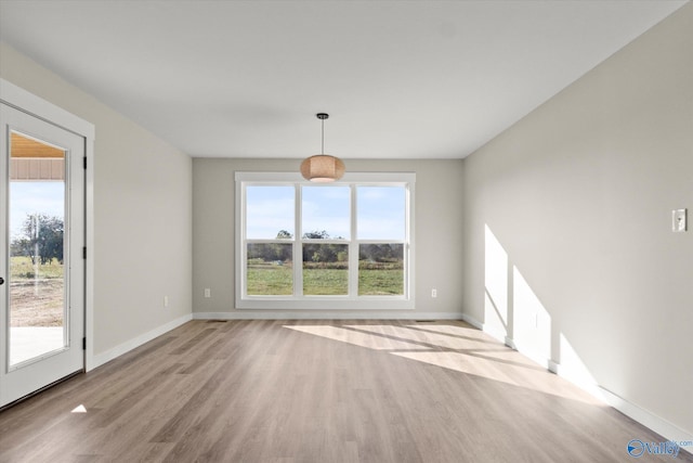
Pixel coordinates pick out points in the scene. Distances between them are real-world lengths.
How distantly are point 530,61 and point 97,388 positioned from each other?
4.32 metres

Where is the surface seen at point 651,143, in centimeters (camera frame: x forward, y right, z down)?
(265, 199, -57)

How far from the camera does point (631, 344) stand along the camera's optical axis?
2799 millimetres

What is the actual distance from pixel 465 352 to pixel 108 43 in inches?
171

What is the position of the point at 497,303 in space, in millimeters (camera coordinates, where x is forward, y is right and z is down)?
(5164, 1926, 911)

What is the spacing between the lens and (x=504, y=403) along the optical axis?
3057mm

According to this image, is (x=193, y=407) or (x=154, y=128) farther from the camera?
(x=154, y=128)

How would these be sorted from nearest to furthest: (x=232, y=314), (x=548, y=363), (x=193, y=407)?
(x=193, y=407) < (x=548, y=363) < (x=232, y=314)

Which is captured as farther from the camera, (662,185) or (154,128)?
(154,128)

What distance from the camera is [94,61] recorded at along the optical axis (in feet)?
10.2

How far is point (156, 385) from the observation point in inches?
135

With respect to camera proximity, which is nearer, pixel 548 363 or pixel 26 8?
pixel 26 8

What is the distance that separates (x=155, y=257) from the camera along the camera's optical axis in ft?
17.1

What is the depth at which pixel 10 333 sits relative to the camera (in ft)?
9.55

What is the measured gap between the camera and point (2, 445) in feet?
7.80

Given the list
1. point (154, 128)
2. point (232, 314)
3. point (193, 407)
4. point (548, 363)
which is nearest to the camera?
point (193, 407)

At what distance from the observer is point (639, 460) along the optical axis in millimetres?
2254

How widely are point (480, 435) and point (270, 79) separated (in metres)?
3.10

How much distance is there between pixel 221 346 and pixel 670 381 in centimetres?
415

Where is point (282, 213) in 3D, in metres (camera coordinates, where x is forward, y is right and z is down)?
(6.70, -1.07, -0.30)

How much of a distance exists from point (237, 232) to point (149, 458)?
4508mm

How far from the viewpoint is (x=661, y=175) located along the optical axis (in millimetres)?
2564

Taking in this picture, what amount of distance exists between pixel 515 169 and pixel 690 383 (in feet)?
9.27
